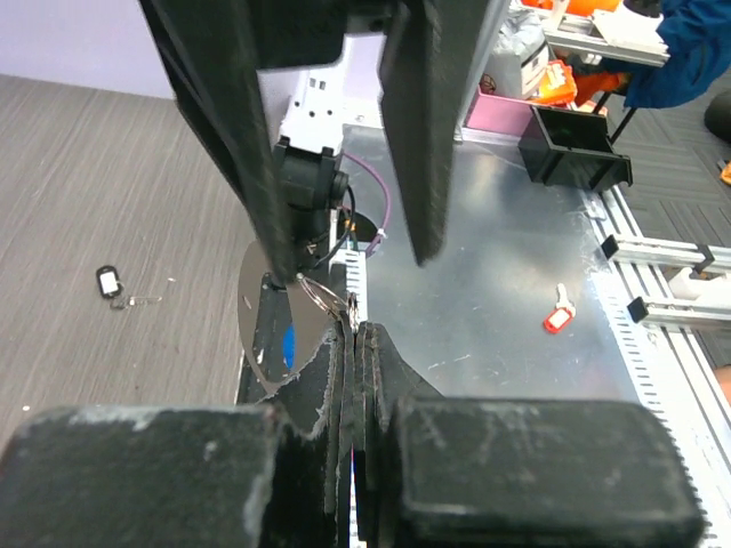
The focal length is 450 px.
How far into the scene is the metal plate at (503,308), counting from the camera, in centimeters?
58.3 cm
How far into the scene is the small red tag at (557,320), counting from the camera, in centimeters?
57.9 cm
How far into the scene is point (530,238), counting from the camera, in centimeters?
67.3 cm
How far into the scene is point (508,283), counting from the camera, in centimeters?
61.1 cm
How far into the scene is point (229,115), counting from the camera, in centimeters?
10.4 cm
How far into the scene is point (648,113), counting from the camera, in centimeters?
265.5 cm
